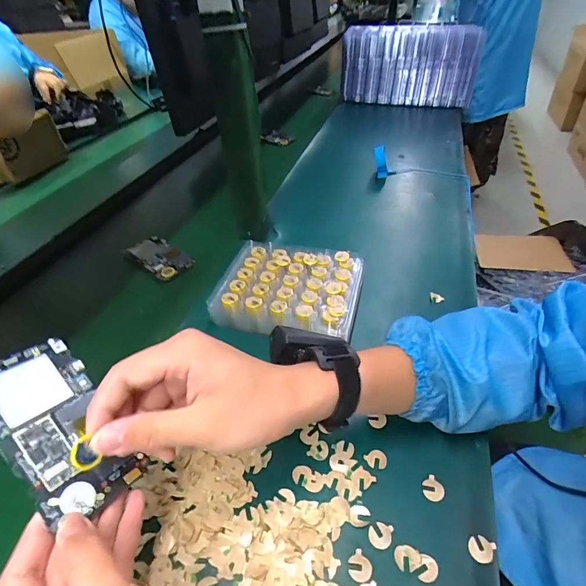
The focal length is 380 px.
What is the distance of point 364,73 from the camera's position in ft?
3.740

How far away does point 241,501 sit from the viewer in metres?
0.320

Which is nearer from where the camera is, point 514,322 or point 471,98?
point 514,322

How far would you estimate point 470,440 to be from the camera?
1.154 ft

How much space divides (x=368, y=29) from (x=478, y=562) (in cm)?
128.0

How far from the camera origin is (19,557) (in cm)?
20.8

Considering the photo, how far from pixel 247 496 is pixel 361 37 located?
1.191 m

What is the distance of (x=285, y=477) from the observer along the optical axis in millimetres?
336

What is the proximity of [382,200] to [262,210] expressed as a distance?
0.301 metres

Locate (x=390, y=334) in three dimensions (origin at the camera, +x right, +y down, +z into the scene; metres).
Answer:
(0.094, 0.040, 0.363)

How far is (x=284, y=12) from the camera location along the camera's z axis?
1.272 meters

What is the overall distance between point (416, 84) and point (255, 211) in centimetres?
96.7

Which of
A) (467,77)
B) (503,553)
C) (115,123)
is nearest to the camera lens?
(503,553)

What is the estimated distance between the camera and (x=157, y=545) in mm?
300

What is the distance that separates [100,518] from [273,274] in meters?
0.318

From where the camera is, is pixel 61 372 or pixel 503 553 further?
pixel 503 553

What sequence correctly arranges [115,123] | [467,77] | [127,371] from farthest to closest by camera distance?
[467,77], [115,123], [127,371]

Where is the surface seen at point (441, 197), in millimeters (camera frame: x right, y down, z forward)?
(285, -182, 724)

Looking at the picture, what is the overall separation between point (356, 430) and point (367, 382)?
90 mm

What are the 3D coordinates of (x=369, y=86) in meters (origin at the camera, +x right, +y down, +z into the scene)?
(0.237, -0.638, 1.168)

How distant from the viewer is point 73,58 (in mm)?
1336

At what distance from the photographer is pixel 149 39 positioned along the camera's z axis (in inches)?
31.07
